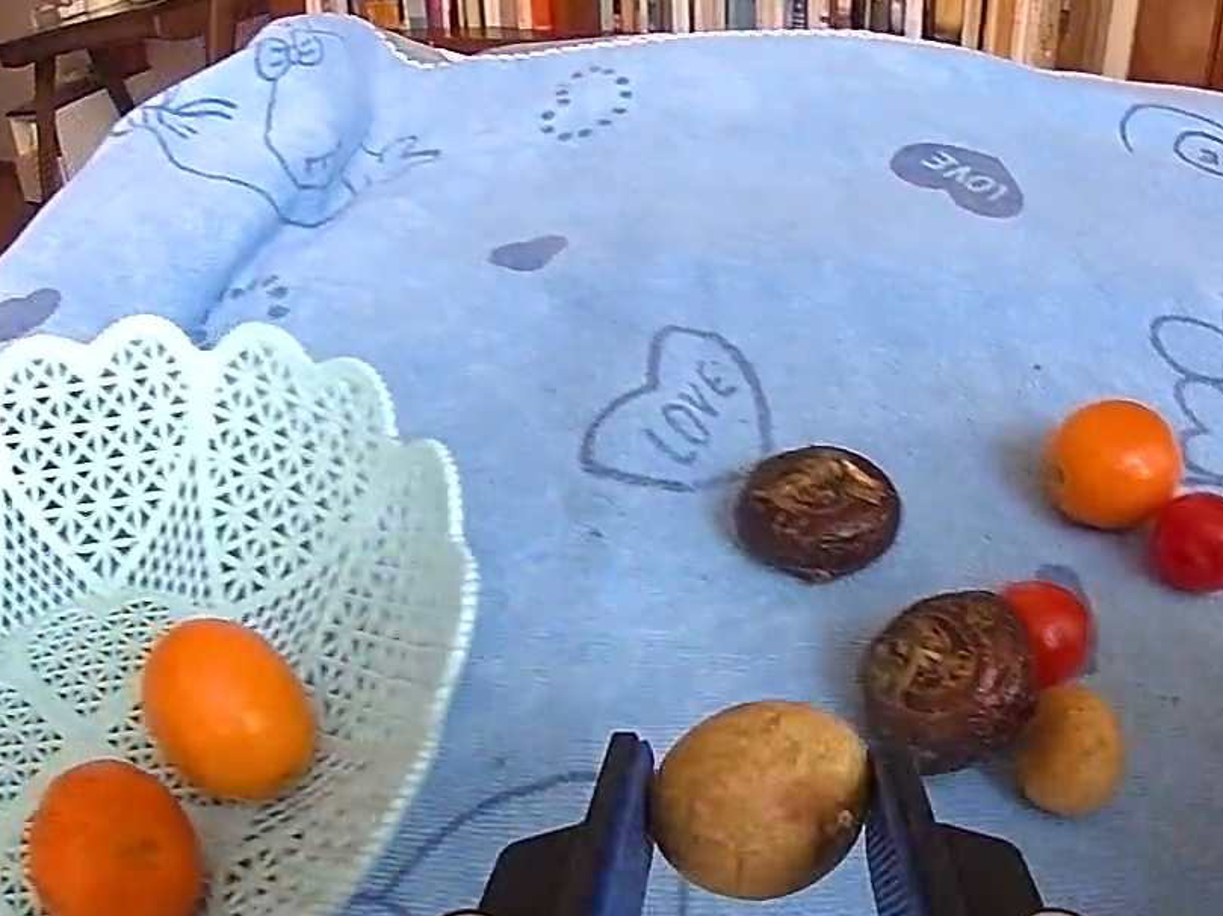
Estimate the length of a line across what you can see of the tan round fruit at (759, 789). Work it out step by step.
Physical size ≈ 2.5 cm
Edge pixels: (759, 702), (759, 900)
Apparent size = 900 - 702 = 198 px
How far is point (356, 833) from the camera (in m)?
0.146
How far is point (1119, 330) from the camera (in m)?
0.333
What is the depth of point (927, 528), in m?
0.258
